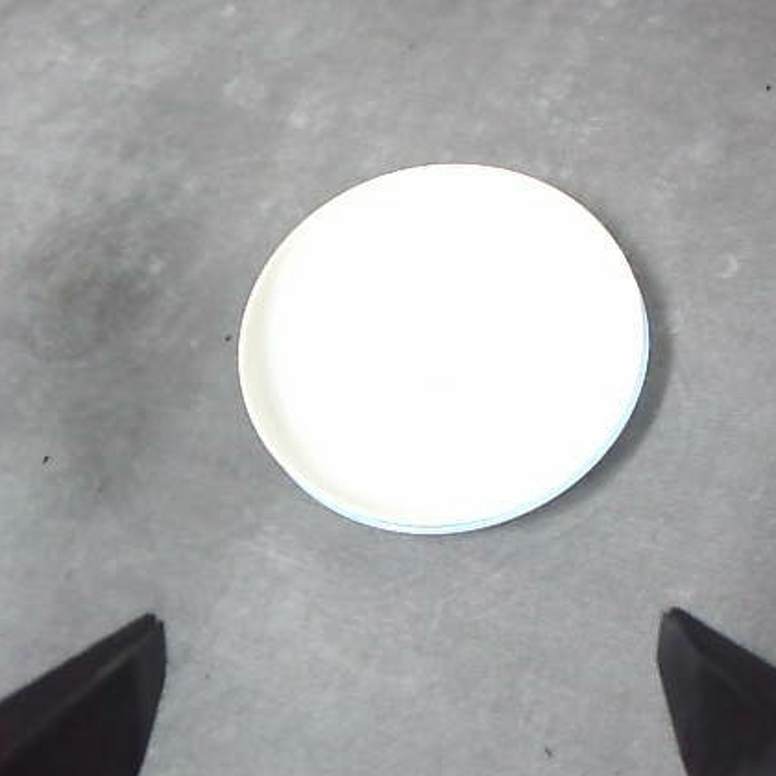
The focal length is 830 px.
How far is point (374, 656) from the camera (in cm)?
38.3
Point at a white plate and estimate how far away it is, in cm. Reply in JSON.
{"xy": [446, 346], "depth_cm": 44.4}
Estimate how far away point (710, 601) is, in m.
0.362
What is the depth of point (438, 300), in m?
0.456
